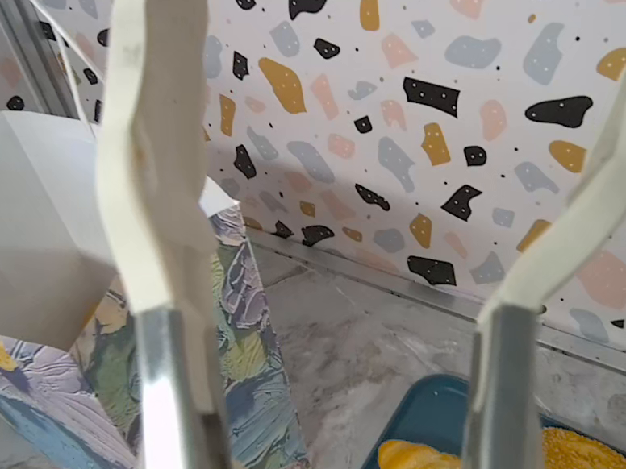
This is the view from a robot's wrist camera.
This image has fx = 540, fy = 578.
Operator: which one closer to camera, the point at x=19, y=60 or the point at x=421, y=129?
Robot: The point at x=421, y=129
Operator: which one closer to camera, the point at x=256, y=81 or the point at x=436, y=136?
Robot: The point at x=436, y=136
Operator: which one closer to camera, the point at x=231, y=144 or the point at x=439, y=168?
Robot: The point at x=439, y=168
